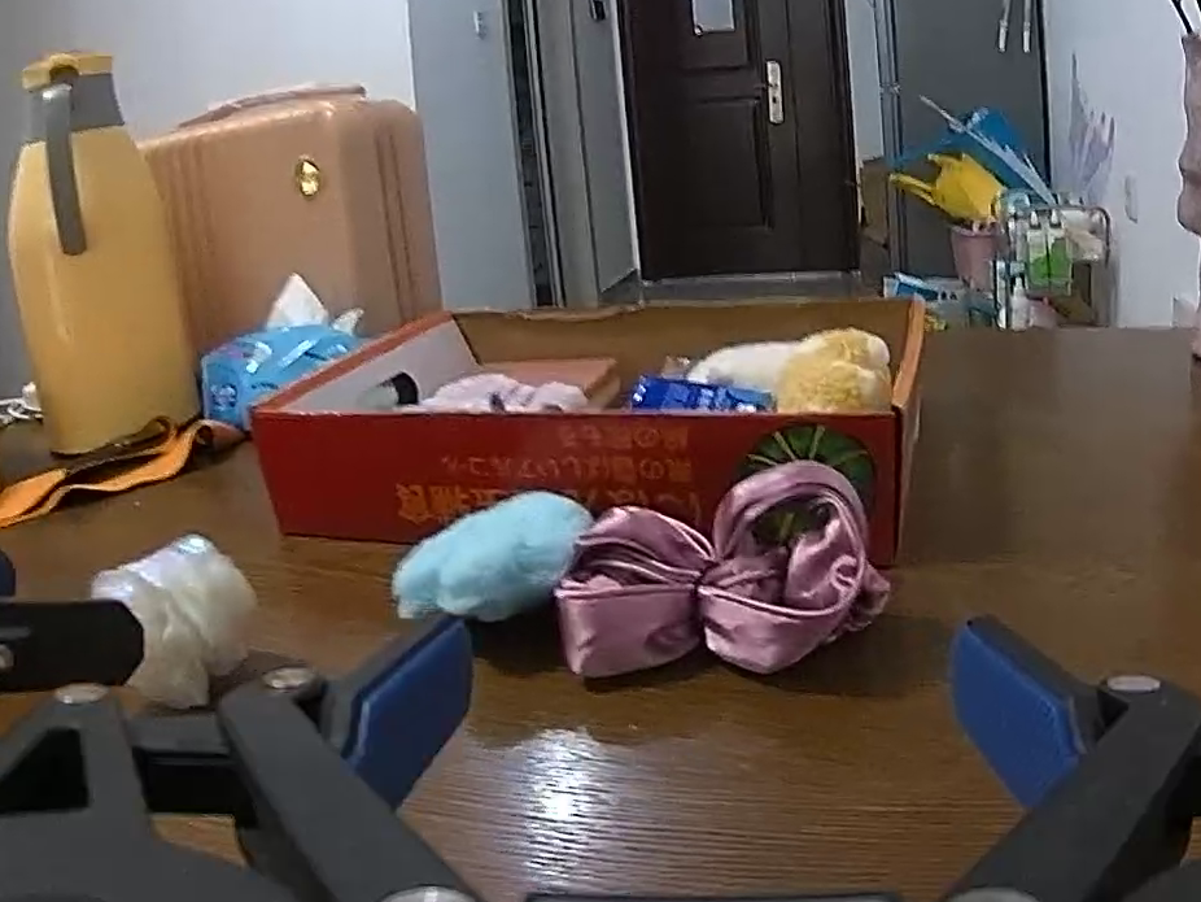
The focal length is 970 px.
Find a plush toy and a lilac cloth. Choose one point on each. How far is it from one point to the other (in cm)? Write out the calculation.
Plush toy: at (501, 560), depth ≈ 34.9 cm
Lilac cloth: at (645, 583), depth ≈ 34.4 cm
Gap in the image plane ≈ 5.4 cm
Depth gap = 34.9 - 34.4 = 0.5 cm
Total distance = √(gap in the image plane² + depth gap²) = √(5.4² + 0.5²) = 5.4 cm
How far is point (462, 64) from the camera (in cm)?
319.4
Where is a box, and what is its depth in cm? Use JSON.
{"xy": [349, 473], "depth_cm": 45.1}
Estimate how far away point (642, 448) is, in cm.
40.8
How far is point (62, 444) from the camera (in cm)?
63.8
